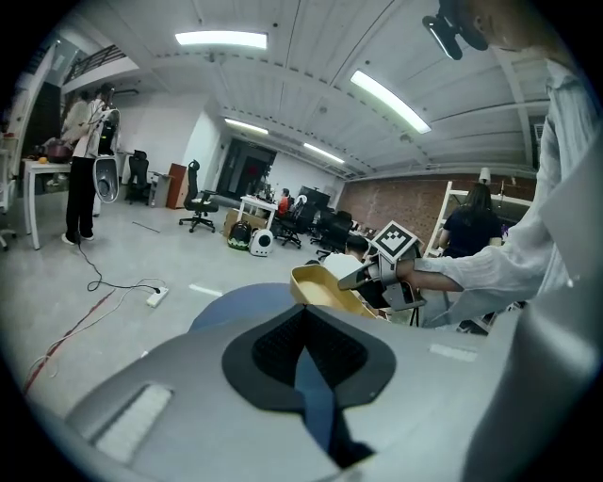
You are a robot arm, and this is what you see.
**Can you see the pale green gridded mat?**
no

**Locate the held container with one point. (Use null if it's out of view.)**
x=326, y=286

